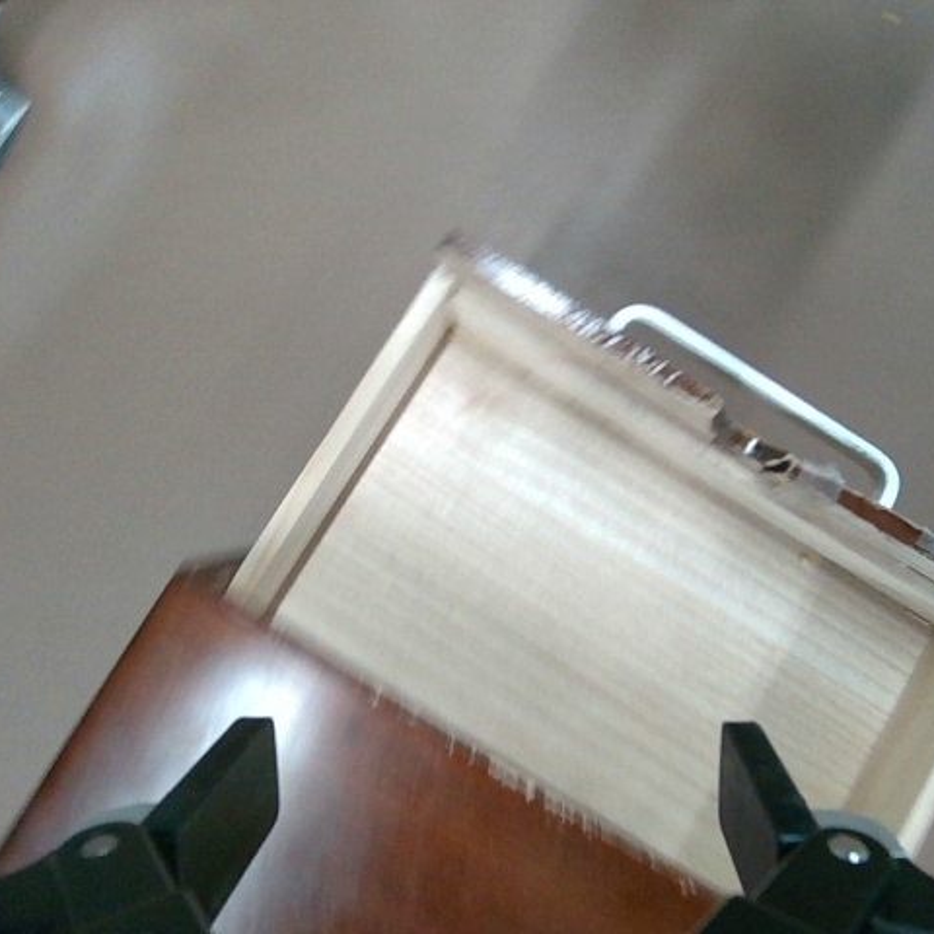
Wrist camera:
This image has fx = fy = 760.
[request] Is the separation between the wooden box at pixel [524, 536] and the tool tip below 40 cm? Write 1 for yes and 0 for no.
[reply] 1
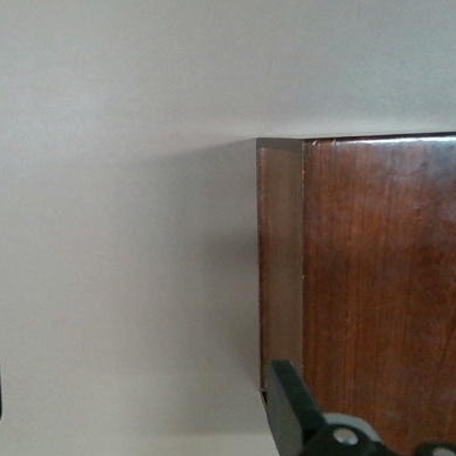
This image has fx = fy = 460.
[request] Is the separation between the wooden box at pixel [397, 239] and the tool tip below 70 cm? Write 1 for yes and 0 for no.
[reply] 1
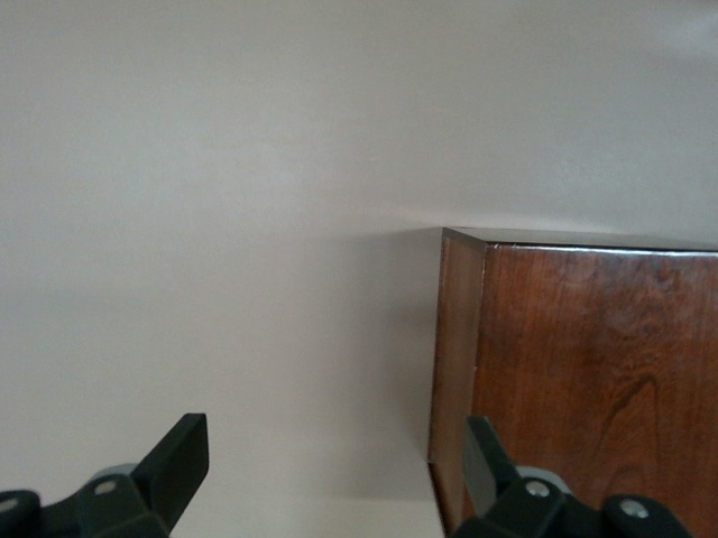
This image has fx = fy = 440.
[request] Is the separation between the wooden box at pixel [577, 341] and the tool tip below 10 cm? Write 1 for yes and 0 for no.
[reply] 0
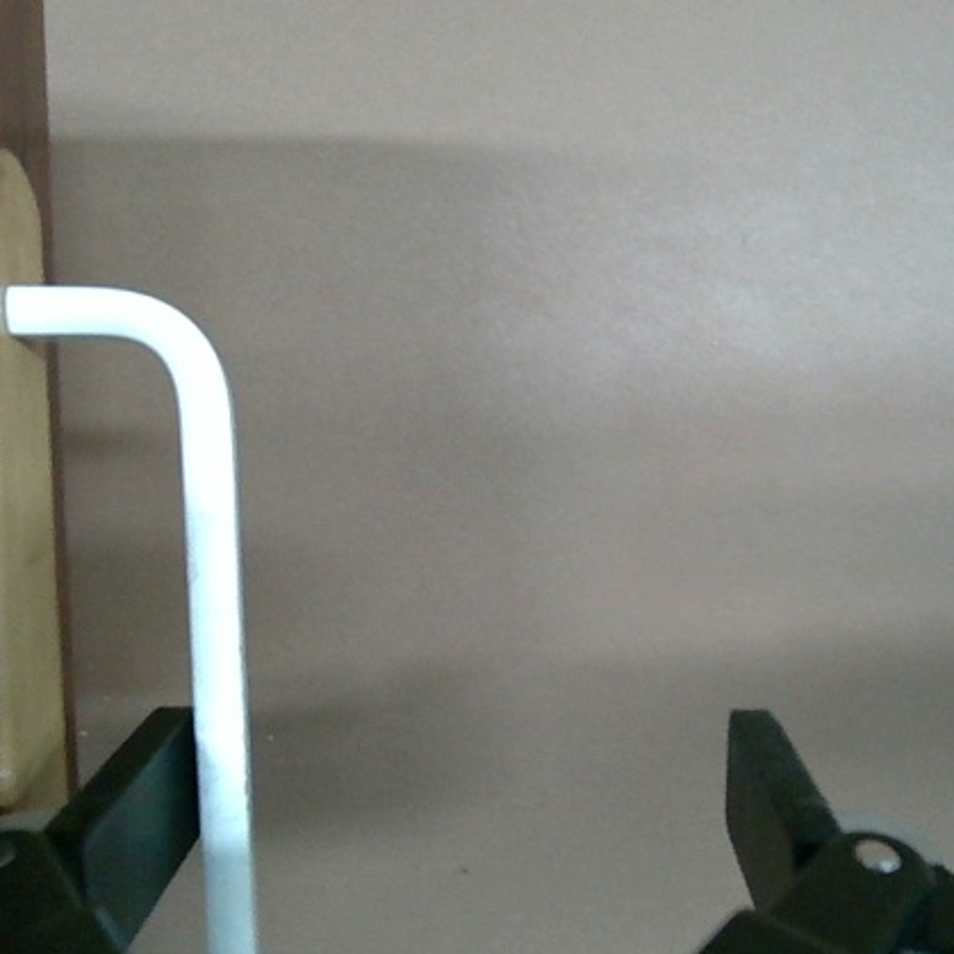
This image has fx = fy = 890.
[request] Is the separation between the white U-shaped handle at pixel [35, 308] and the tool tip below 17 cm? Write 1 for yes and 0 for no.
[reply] 1
